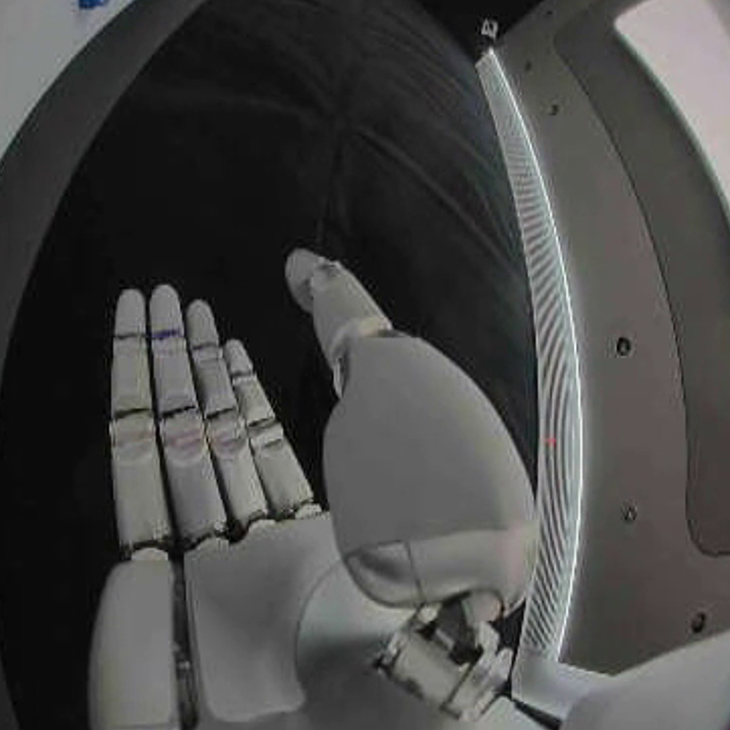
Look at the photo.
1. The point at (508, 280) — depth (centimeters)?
~111.6 centimetres
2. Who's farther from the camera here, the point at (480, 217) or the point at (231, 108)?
the point at (480, 217)
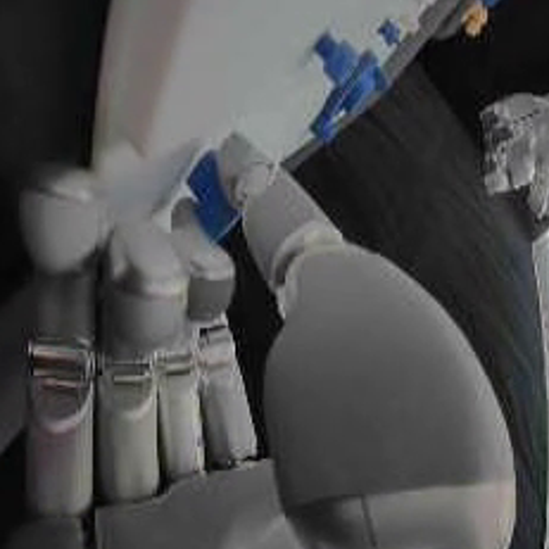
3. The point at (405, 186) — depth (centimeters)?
~126.0 centimetres
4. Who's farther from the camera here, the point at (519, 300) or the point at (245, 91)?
the point at (519, 300)
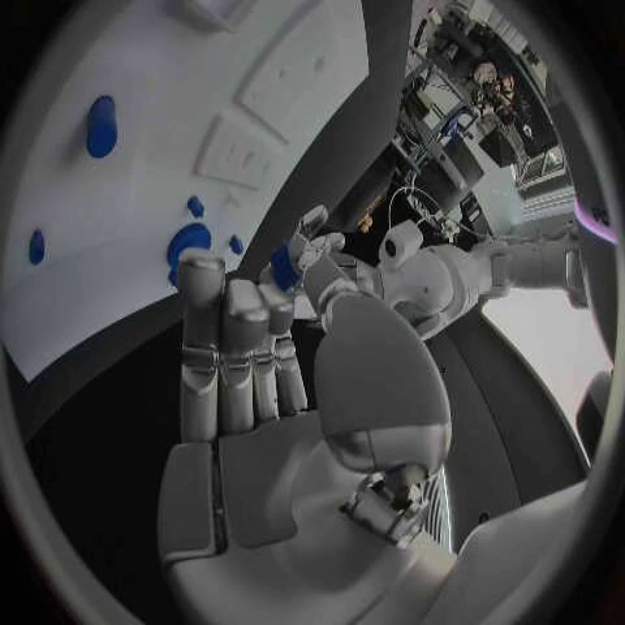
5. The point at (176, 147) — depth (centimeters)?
~9.2 centimetres
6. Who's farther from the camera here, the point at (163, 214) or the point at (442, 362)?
the point at (442, 362)
